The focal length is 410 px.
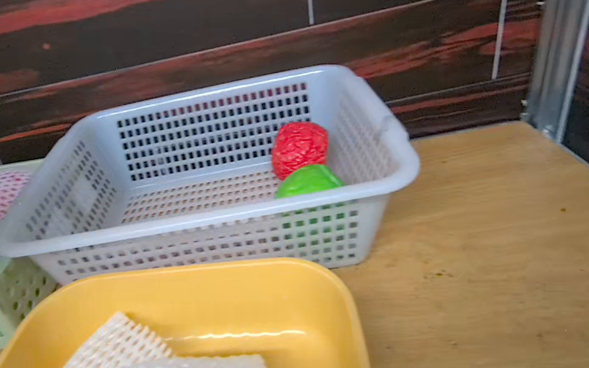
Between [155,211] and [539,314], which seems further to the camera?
[155,211]

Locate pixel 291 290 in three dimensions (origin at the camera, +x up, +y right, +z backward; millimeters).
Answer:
(-76, -5, -319)

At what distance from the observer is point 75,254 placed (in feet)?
1.01

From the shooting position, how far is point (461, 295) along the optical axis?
0.36 m

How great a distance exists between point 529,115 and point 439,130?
4.00 inches

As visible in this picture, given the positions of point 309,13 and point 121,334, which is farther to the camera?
point 309,13

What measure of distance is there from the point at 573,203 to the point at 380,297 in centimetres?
20.5

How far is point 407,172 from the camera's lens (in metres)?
0.31

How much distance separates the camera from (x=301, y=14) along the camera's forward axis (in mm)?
483

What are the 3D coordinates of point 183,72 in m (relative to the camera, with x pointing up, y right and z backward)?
(0.132, -0.142, -0.496)

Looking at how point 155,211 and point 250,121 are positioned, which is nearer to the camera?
point 155,211

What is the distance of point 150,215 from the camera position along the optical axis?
48.1 cm

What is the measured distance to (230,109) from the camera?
51.3cm

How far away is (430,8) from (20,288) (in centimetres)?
51.6

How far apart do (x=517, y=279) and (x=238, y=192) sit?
11.22 inches

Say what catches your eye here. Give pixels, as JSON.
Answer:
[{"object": "yellow tray", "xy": [339, 321]}]

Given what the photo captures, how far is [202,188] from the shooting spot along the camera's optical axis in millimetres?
521

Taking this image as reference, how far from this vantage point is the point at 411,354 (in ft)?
1.04
